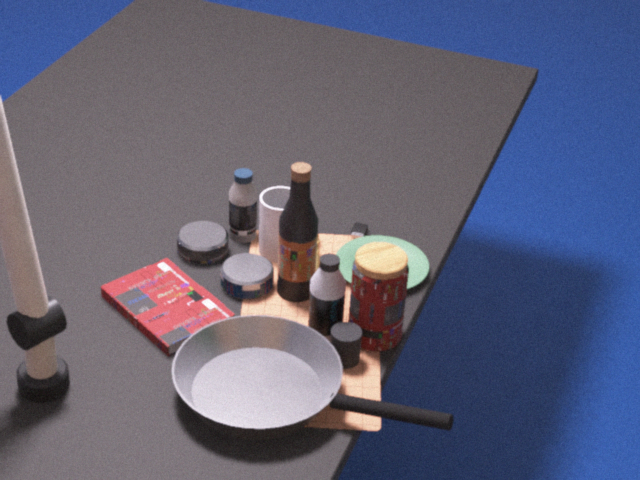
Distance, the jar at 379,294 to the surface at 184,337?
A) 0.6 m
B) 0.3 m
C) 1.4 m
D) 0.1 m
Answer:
B
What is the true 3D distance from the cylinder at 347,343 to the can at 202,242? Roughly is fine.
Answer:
0.3 m.
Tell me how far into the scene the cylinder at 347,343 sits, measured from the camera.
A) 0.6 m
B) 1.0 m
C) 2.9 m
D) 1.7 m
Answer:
D
